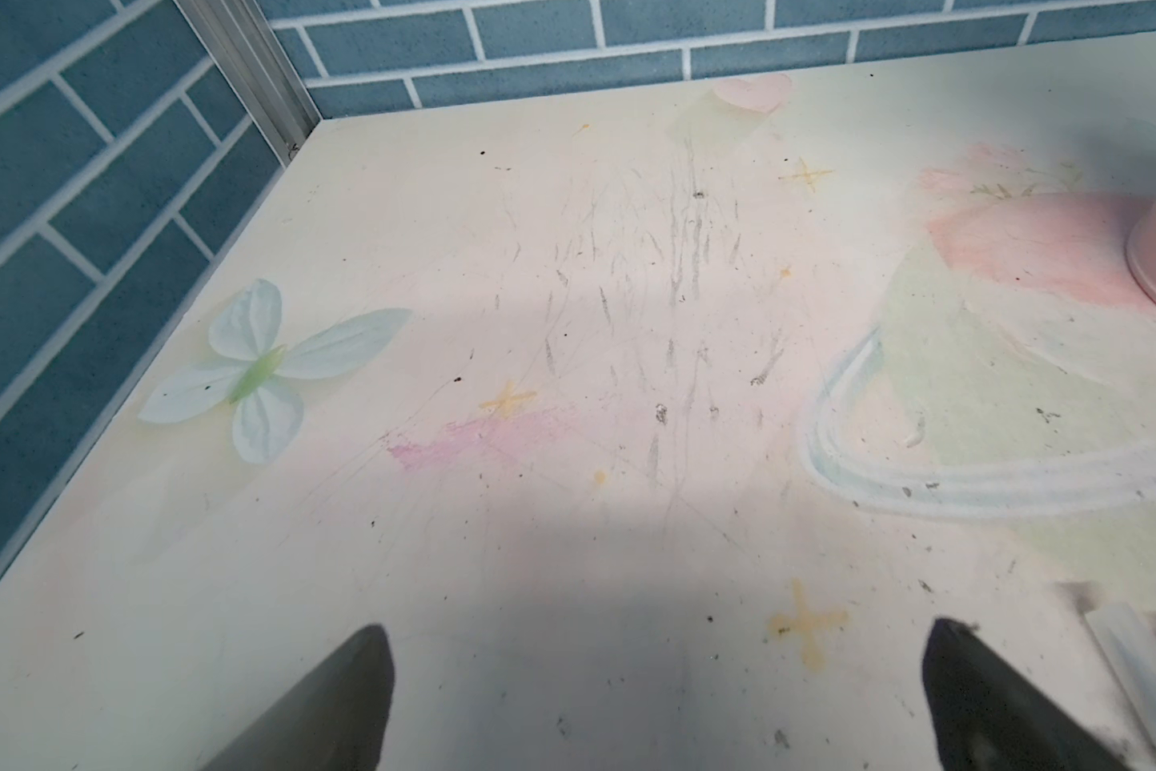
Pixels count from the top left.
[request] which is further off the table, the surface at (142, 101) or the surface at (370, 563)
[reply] The surface at (142, 101).
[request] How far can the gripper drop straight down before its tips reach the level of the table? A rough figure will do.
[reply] Approximately 7 cm.
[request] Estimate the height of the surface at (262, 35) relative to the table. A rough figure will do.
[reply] Approximately 5 cm.
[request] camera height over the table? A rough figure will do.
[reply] Approximately 17 cm.
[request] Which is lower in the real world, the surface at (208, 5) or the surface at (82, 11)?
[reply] The surface at (208, 5).
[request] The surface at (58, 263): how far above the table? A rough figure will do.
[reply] Approximately 2 cm.
